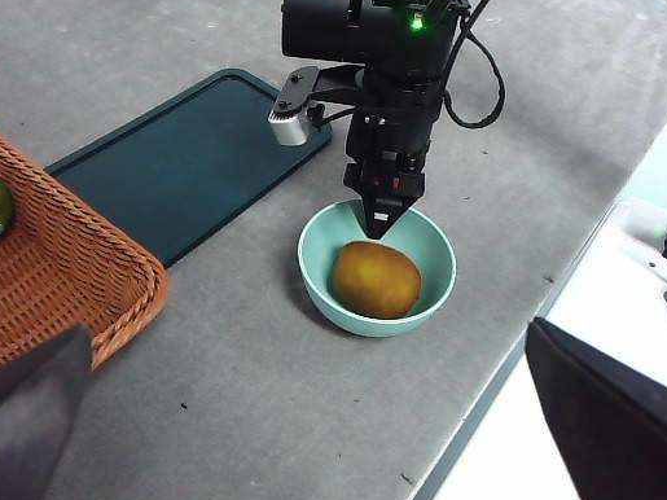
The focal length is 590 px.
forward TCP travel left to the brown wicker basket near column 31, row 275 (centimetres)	30.8
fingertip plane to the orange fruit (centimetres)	28.7
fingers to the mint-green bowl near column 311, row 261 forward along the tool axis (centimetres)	31.8
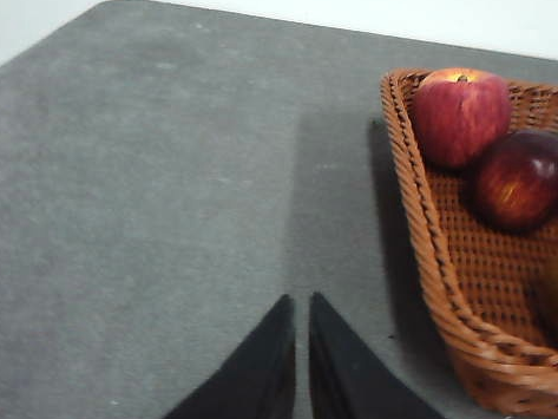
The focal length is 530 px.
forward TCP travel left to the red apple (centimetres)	25.0
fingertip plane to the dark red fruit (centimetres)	19.4
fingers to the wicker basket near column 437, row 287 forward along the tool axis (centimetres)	8.4
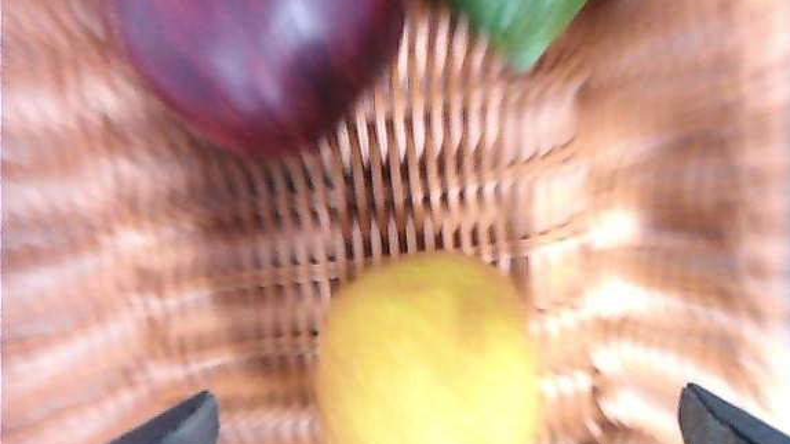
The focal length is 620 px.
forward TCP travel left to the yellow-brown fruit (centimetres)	1.6
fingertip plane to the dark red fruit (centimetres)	1.6
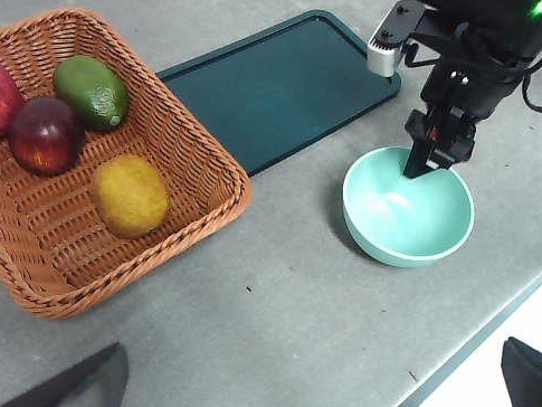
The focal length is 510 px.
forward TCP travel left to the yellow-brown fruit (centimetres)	29.1
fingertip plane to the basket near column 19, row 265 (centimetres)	23.3
